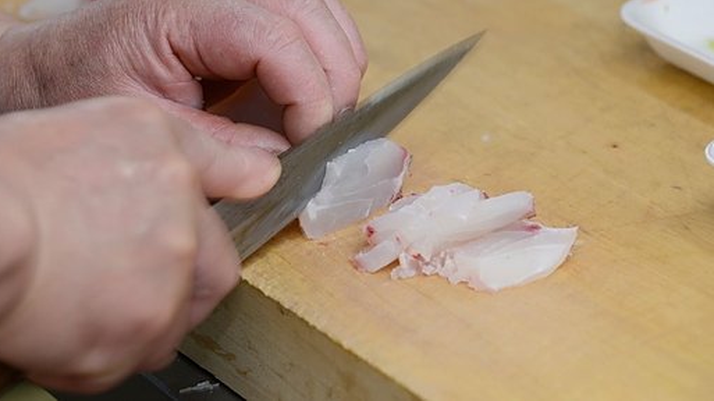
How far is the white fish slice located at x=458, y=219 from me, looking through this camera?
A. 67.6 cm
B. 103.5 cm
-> A
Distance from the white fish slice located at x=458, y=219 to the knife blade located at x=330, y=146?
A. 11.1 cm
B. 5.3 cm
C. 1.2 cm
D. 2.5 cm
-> B
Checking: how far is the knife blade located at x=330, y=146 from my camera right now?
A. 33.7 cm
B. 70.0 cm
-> B
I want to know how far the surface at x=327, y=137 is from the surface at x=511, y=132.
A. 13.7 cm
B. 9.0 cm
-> B
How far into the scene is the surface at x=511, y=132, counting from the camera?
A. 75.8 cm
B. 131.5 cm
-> A
